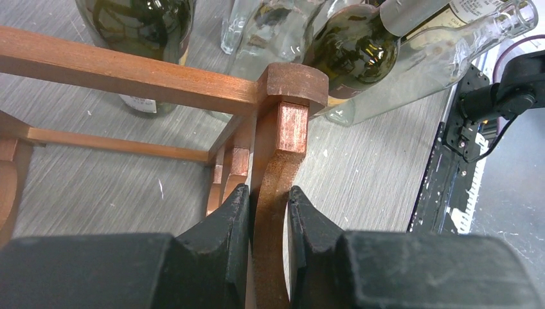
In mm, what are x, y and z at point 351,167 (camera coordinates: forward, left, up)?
(445, -127, -18)

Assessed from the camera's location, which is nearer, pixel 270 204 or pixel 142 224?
pixel 270 204

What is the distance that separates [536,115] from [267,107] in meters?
0.804

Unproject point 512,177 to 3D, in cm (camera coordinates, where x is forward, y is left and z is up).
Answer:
(57.5, -50.3, -4.4)

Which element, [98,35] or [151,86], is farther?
[98,35]

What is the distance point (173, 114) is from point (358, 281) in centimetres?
36.4

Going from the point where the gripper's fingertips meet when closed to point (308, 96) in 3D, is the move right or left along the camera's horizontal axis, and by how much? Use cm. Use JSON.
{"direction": "right", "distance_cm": 1.8}

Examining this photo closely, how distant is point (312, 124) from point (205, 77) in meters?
0.321

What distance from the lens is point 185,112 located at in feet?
1.208

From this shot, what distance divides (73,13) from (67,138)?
0.165 meters

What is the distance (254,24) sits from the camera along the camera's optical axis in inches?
8.38

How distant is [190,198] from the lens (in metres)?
0.354

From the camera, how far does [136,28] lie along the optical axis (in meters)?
0.177

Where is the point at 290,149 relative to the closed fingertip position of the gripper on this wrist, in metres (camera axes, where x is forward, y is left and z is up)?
(-0.034, -0.010, 0.021)

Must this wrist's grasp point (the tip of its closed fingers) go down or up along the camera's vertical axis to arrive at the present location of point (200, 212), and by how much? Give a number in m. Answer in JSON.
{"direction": "down", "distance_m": 0.055}

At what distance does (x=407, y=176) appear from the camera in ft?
1.582

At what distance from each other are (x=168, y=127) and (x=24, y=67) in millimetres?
248

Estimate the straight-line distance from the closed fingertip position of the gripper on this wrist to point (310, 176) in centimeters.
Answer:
27.5

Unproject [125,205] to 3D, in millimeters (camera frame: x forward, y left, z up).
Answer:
(328, 175, -59)

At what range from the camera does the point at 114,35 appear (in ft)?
0.584

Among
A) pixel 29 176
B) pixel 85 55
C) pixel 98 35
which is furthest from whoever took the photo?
pixel 29 176

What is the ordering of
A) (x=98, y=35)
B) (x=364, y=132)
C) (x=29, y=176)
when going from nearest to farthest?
1. (x=98, y=35)
2. (x=29, y=176)
3. (x=364, y=132)

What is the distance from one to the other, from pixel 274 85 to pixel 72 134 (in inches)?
11.12

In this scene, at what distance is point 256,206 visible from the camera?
12.2cm

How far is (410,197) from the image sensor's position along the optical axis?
1.570 feet

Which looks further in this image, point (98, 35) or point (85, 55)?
point (98, 35)

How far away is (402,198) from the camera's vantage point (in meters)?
0.471
